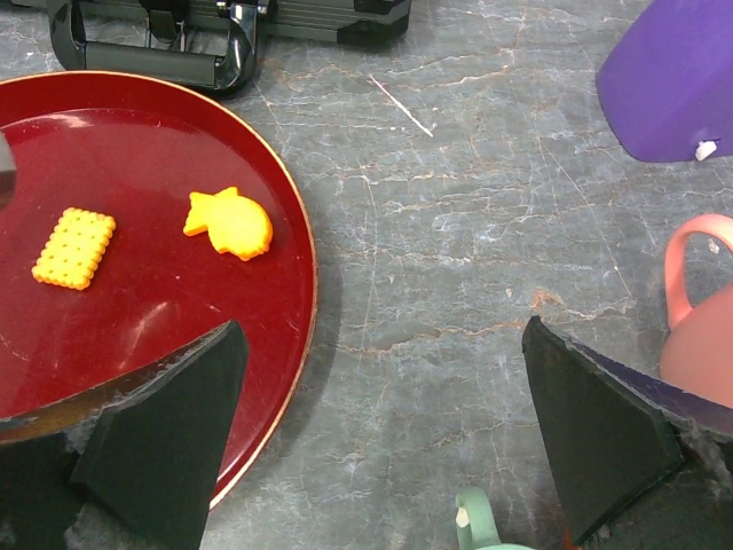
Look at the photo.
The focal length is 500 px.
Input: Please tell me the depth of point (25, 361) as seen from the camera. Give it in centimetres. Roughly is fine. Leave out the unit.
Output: 28
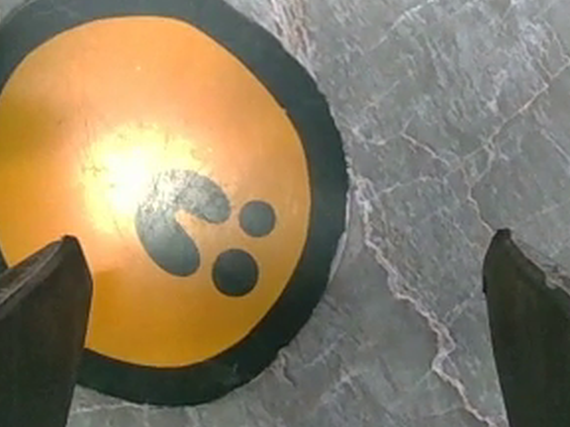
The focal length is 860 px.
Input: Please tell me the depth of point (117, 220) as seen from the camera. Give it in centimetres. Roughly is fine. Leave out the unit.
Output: 18
